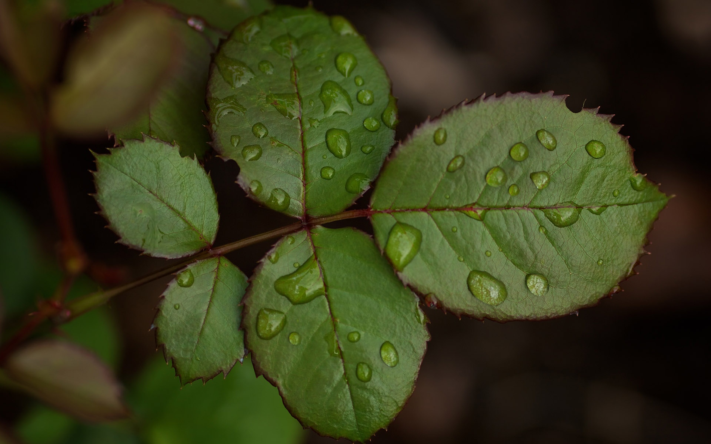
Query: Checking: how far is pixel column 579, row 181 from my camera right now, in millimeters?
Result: About 97 mm from the camera.
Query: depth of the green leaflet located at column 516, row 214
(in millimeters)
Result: The camera is 99 mm from the green leaflet located at column 516, row 214.
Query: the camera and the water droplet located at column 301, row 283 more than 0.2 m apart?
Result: no
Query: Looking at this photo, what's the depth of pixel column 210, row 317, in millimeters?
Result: Roughly 98 mm from the viewpoint.
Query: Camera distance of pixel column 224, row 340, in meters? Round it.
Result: Somewhere near 0.10 m.
